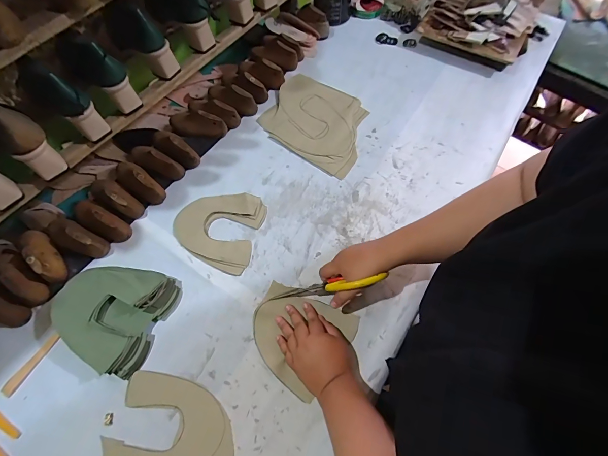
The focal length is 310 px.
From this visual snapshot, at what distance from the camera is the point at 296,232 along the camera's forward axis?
2.061 feet

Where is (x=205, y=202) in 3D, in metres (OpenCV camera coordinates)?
(-0.205, -0.052, 0.644)

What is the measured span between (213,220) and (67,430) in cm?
41.1

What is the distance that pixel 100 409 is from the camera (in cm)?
49.7

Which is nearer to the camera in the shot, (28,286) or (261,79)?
(28,286)

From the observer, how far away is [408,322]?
0.54 meters

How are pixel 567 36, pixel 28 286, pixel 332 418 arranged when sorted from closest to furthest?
pixel 332 418
pixel 28 286
pixel 567 36

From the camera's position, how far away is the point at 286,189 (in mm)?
670

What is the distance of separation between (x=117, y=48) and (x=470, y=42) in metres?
0.84

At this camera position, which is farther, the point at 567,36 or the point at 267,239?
the point at 567,36

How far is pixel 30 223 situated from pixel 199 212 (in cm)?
36.7

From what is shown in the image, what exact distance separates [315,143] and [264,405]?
53.7cm

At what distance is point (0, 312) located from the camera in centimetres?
53.1

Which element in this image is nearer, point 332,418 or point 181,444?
point 332,418

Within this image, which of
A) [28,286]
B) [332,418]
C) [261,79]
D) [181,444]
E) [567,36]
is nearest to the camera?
[332,418]

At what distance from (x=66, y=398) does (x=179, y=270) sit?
0.26 metres

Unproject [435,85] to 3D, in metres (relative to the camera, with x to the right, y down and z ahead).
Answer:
(0.344, -0.374, 0.807)

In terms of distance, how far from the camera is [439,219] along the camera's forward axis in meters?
0.46

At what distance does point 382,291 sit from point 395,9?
0.84 m

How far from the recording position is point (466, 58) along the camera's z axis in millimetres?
804

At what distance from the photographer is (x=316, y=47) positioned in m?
0.86

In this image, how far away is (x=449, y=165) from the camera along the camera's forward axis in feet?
2.25

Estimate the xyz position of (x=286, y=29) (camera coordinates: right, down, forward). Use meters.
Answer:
(-0.049, -0.555, 0.862)
